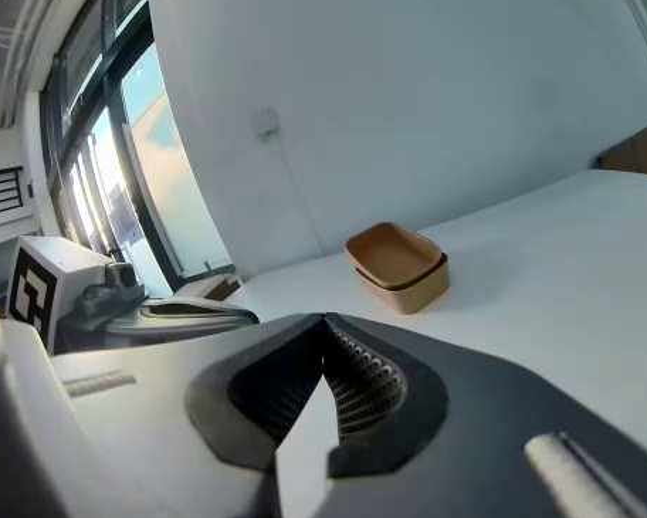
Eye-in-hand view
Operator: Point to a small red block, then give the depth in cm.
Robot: can't see any small red block
